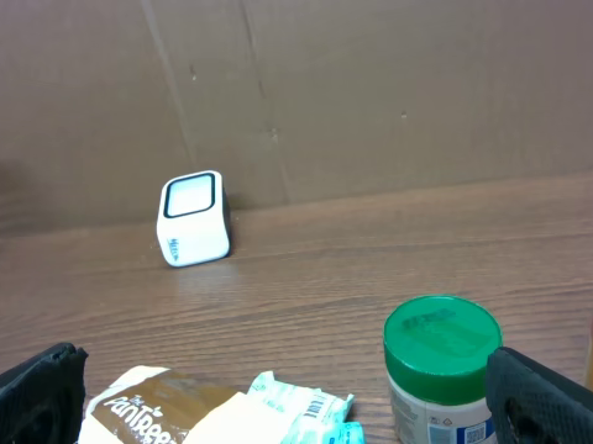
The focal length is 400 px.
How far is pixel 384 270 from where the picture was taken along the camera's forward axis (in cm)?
43.5

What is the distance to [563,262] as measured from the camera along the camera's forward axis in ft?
1.277

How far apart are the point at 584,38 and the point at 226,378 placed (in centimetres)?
56.0

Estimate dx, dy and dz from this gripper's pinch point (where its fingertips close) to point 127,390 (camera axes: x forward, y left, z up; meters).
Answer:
(0.170, 0.112, -0.078)

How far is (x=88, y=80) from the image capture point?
24.59 inches

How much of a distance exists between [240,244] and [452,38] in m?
0.388

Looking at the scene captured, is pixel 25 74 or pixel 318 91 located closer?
pixel 318 91

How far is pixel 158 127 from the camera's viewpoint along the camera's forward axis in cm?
63.9

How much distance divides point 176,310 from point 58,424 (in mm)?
379

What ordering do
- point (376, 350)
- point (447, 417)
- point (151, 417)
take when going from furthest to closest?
point (376, 350), point (151, 417), point (447, 417)

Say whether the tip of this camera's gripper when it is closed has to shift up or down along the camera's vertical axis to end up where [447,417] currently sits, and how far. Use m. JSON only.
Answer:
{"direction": "down", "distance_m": 0.068}

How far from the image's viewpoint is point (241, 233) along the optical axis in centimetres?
59.0

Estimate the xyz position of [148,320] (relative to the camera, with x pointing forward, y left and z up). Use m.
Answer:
(0.443, 0.164, -0.109)

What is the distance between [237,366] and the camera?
0.352m

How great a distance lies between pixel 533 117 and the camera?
531 millimetres

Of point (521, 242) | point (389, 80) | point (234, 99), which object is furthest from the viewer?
point (234, 99)

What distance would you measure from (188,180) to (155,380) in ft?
1.145

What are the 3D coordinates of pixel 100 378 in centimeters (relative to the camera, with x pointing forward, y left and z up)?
(37.4, 18.4, -14.7)

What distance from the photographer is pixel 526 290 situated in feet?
1.196

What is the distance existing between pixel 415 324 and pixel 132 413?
0.178 meters

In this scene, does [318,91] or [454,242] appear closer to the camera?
[454,242]

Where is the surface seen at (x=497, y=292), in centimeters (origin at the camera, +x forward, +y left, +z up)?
(37.0, -18.6, -6.6)

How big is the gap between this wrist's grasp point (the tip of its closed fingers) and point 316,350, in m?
0.268

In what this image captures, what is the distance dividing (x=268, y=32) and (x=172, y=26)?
0.461 feet

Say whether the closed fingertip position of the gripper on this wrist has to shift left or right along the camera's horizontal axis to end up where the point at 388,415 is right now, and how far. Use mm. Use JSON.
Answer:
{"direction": "right", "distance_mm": 66}

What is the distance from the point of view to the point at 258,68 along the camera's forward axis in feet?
1.862

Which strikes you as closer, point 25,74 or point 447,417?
point 447,417
